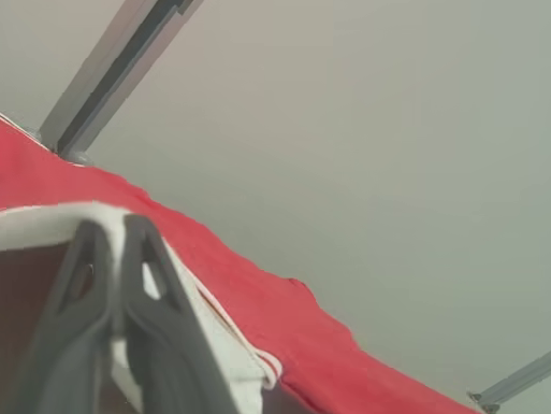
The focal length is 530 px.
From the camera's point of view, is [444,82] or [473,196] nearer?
[444,82]

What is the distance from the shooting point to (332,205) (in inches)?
33.47

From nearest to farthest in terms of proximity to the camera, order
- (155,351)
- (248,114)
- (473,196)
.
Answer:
1. (155,351)
2. (248,114)
3. (473,196)

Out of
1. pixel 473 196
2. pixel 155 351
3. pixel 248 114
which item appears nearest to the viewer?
pixel 155 351

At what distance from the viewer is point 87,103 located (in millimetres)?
652

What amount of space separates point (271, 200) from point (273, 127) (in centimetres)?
12.3

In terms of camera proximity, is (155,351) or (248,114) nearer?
(155,351)

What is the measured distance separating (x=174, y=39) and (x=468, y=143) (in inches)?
17.81

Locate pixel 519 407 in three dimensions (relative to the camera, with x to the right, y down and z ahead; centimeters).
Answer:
(48.2, 40.7, 123.6)

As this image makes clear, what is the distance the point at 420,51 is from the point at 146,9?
1.162 feet

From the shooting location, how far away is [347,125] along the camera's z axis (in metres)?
0.773

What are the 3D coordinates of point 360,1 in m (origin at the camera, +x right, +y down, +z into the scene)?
(0.099, -0.246, 0.675)

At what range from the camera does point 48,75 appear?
1.976 feet

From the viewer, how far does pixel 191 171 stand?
2.473 feet

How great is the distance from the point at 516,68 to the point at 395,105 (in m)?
0.158

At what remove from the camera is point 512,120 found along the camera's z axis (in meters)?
0.839

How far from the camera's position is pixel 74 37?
0.585 metres

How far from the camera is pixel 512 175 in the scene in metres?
0.901

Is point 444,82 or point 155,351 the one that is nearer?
point 155,351

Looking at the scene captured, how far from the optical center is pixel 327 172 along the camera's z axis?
0.811 meters

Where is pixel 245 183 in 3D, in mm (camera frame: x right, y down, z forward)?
(-44, -34, 788)

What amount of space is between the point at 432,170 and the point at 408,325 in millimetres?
336

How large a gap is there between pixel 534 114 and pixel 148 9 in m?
0.559
